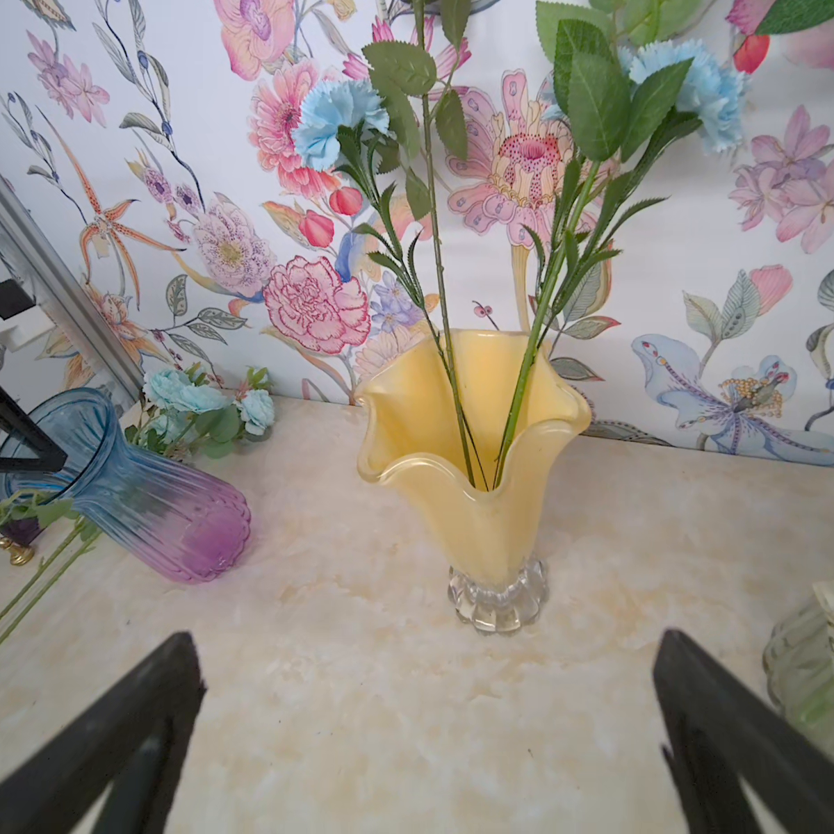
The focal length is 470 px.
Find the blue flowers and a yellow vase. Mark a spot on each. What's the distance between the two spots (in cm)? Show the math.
Blue flowers: pixel (330, 126), depth: about 31.0 cm
Yellow vase: pixel (424, 440), depth: about 34.9 cm
Difference in the image plane: about 20.7 cm
Depth difference = 34.9 - 31.0 = 3.9 cm
Straight-line distance = sqrt(difference in the image plane^2 + depth difference^2) = sqrt(20.7^2 + 3.9^2) = 21.1 cm
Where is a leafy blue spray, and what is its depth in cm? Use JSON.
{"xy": [182, 393], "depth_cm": 61.6}
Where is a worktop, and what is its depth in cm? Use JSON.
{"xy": [351, 693], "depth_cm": 40.0}
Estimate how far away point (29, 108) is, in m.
0.550
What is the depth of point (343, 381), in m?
0.642
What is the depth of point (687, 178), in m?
0.358
